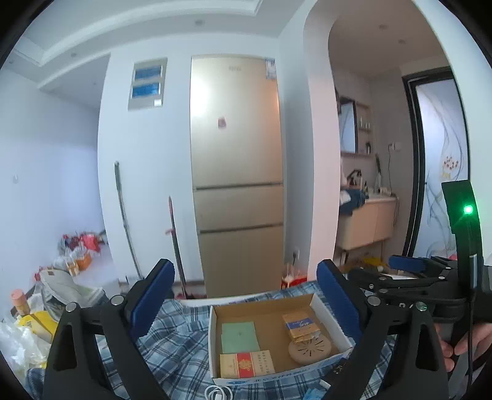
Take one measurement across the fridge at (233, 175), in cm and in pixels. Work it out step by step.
Real span ≈ 51.1 cm
Edge pixels: (192, 177), (282, 174)
Span in the image = √((282 − 192)² + (177 − 174)²) = 90 px
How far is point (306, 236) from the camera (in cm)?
136.9
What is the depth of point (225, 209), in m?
1.056
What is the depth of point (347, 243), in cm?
138.3
